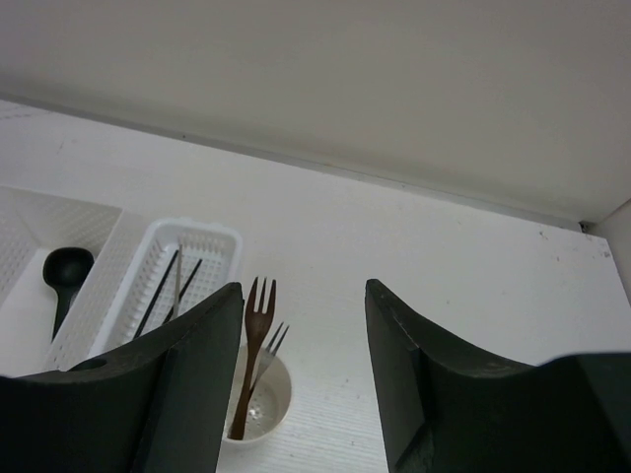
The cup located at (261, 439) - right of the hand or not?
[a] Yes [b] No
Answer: b
